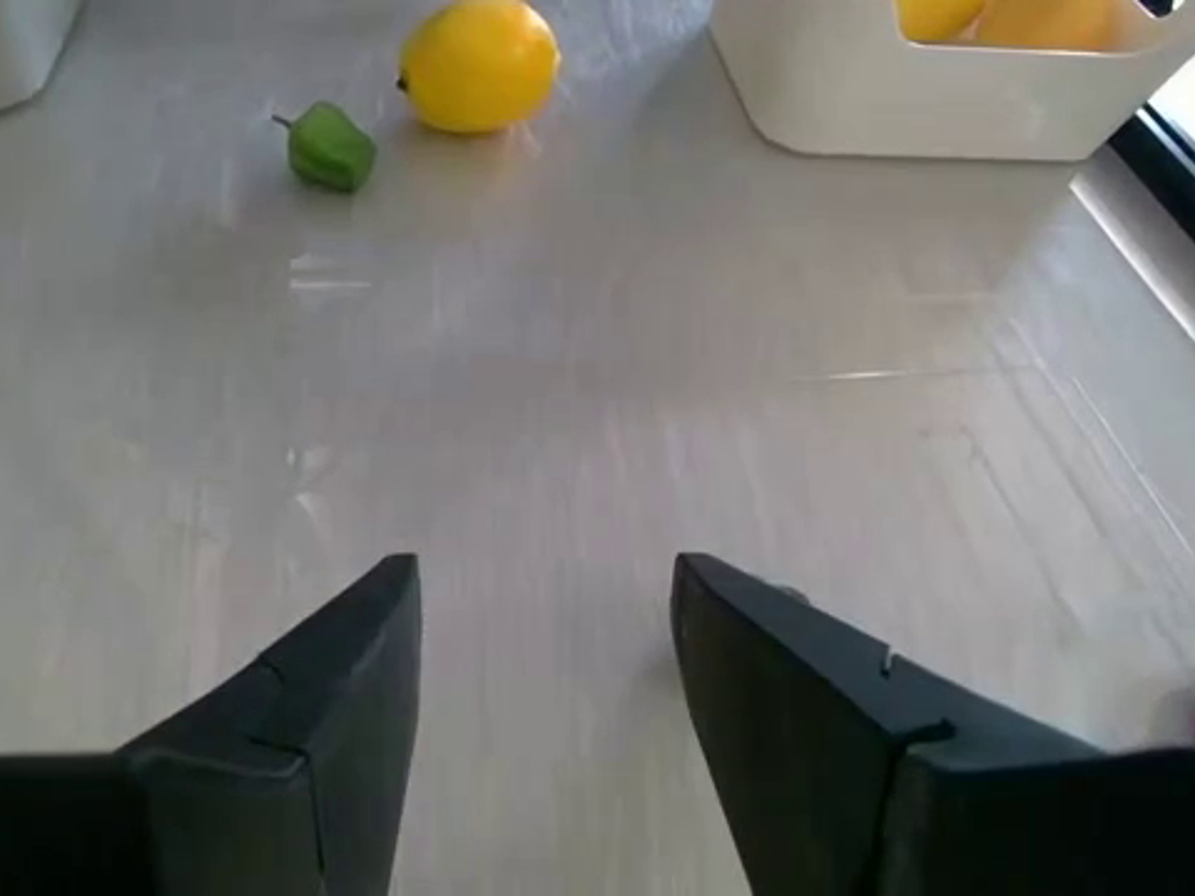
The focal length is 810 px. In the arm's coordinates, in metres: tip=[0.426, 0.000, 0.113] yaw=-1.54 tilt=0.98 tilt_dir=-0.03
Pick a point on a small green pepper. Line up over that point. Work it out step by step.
Small green pepper: at (329, 145)
Spot straight below the gripper: (483, 793)
Offset right in the picture ≈ -0.062 m
Offset up in the picture ≈ 0.224 m
Picture right, in the arm's axes = (cos(yaw), sin(yaw)) = (cos(-1.54), sin(-1.54)) = (0.031, -1.000)
Picture up, in the arm's axes = (-sin(yaw), cos(yaw)) = (1.000, 0.031)
Move = offset right × picture right + offset up × picture up = -0.062 × (0.031, -1.000) + 0.224 × (1.000, 0.031) = (0.222, 0.069) m
Goal = tip + move = (0.426, 0.000) + (0.222, 0.069) = (0.648, 0.069) m
Length of the move = √(0.222² + 0.069²) = 0.232 m
Lined up to begin with (within 0.02 m)? 0.232 ≥ 0.02, so no
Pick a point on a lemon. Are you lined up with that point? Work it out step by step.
Lemon: at (479, 65)
Spot straight below the gripper: (483, 793)
Offset right in the picture ≈ -0.007 m
Offset up in the picture ≈ 0.261 m
Picture right, in the arm's axes = (cos(yaw), sin(yaw)) = (cos(-1.54), sin(-1.54)) = (0.031, -1.000)
Picture up, in the arm's axes = (-sin(yaw), cos(yaw)) = (1.000, 0.031)
Move = offset right × picture right + offset up × picture up = -0.007 × (0.031, -1.000) + 0.261 × (1.000, 0.031) = (0.261, 0.015) m
Goal = tip + move = (0.426, 0.000) + (0.261, 0.015) = (0.687, 0.015) m
Length of the move = √(0.261² + 0.015²) = 0.261 m
Lined up (within 0.02 m)? 0.261 ≥ 0.02, so no
